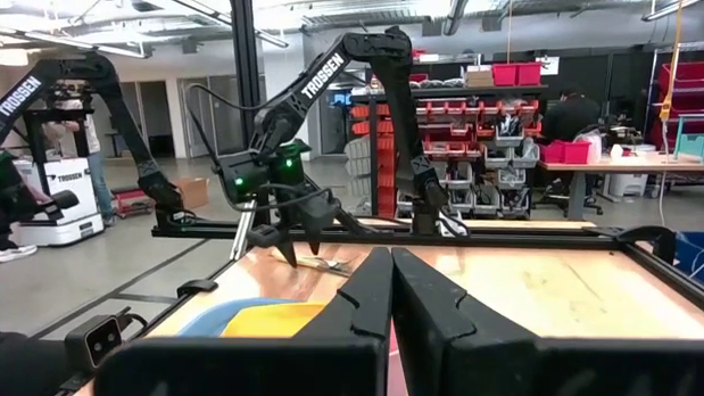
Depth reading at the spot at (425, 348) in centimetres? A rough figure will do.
7 centimeters
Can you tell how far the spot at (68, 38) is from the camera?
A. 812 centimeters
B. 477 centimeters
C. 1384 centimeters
B. 477 centimeters
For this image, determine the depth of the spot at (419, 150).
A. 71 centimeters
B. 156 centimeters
A. 71 centimeters
